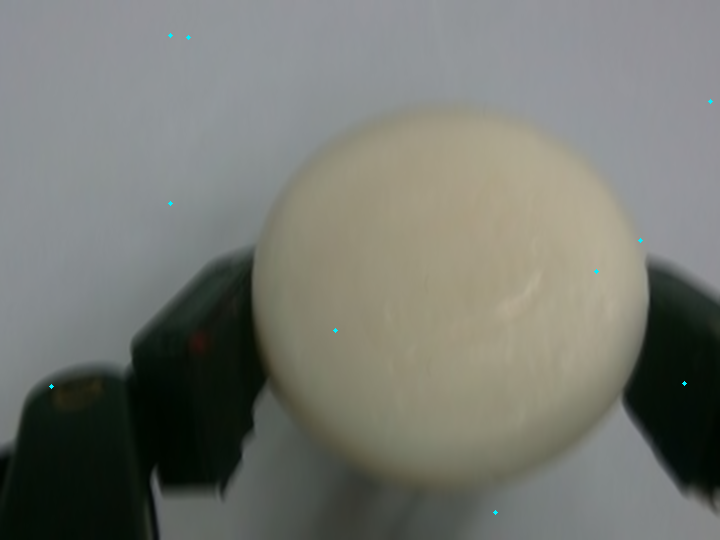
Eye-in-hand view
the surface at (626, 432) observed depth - 135 millimeters.
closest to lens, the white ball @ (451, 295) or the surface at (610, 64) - The white ball @ (451, 295).
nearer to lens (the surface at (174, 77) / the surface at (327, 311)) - The surface at (327, 311).
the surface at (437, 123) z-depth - 82 millimeters.
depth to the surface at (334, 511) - 129 millimeters.
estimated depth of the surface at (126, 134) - 170 millimeters.
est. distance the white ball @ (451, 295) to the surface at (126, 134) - 144 millimeters.
